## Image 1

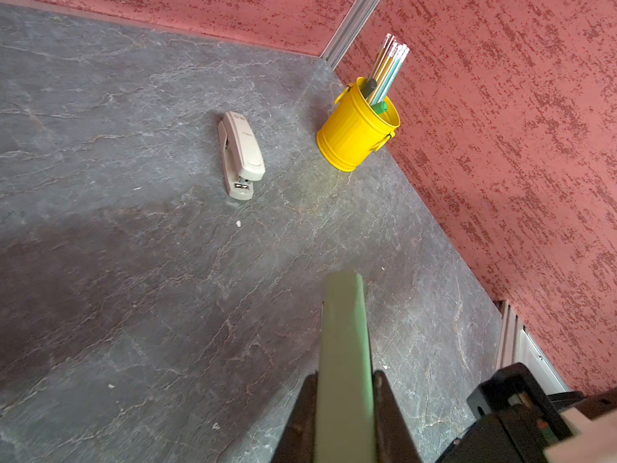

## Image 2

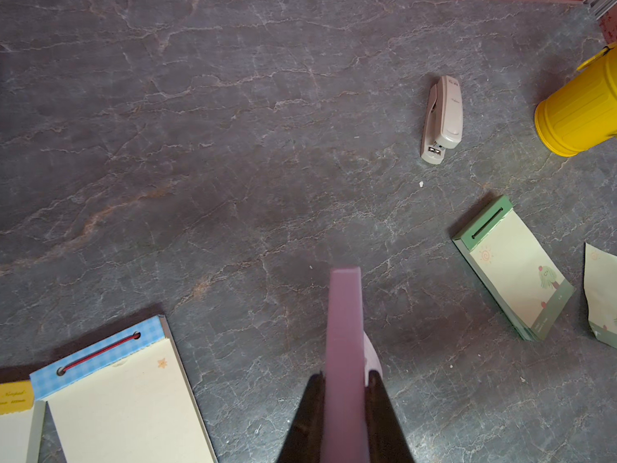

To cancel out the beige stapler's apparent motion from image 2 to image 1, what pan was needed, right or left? Left.
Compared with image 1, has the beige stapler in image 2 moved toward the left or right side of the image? Right.
